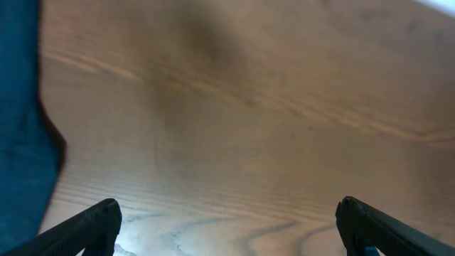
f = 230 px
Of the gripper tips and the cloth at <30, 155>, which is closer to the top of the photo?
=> The cloth at <30, 155>
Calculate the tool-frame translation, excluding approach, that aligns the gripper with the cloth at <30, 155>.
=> 23.5 centimetres left; 7.5 centimetres down
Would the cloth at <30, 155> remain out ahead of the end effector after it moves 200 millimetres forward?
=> Nope
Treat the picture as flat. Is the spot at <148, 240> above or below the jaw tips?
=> Below
